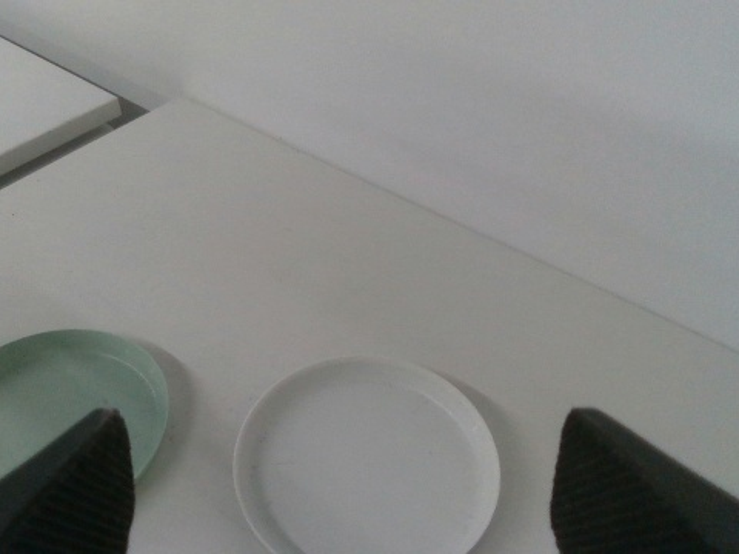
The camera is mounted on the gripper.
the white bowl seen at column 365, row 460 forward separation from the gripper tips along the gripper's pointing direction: 34.1 cm
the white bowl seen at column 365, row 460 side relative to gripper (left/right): right
